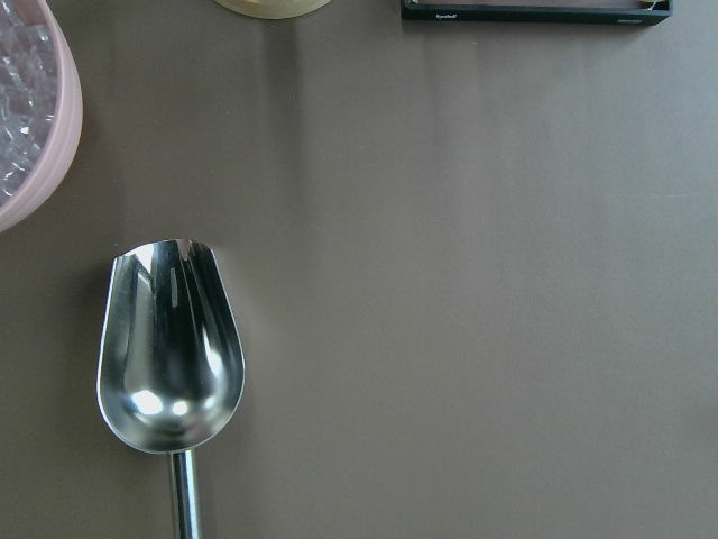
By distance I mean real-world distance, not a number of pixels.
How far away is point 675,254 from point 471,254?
165 mm

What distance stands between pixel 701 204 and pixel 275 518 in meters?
0.412

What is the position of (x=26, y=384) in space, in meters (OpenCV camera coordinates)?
(-0.242, 0.085, 0.375)

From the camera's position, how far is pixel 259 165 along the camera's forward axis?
0.390m

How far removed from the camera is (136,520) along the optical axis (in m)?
0.378

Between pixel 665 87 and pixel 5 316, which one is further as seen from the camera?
pixel 665 87

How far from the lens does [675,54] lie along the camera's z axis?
1.363 ft

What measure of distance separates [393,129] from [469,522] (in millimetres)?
306

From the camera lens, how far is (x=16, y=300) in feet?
1.231

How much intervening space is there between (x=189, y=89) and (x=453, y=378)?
0.971ft

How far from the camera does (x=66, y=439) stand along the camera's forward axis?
0.376 m

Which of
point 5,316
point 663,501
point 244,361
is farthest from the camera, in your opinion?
point 663,501

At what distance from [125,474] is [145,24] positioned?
0.333 m

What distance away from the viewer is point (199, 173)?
15.24 inches

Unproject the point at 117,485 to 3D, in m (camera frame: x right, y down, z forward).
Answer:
(-0.177, 0.159, 0.378)

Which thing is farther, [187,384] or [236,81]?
[236,81]

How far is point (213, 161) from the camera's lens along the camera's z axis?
388mm

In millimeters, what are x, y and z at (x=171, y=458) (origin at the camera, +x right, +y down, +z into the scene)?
(-124, 125, 341)

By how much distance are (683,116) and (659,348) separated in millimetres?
187

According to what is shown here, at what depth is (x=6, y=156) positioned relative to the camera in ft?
1.045

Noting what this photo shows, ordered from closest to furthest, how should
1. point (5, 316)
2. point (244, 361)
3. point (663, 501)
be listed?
point (244, 361), point (5, 316), point (663, 501)

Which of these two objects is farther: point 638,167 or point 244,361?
point 638,167

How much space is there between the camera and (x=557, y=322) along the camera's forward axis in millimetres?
404
